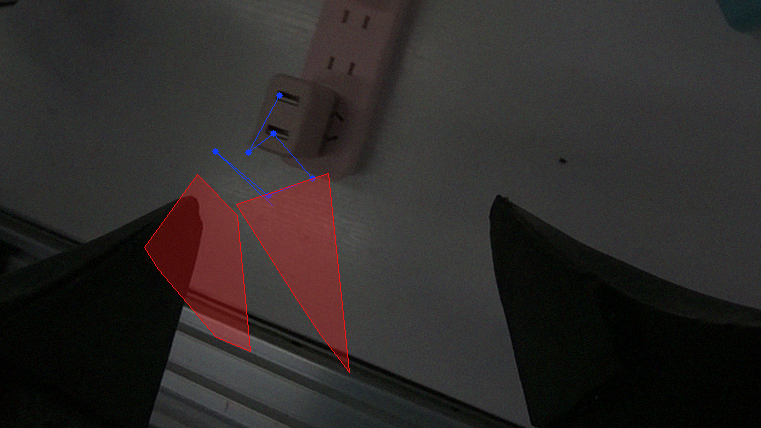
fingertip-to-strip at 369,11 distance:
17.1 cm.
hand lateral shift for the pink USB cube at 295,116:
Left by 2.7 cm.
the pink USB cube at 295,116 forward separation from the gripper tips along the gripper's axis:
9.3 cm.
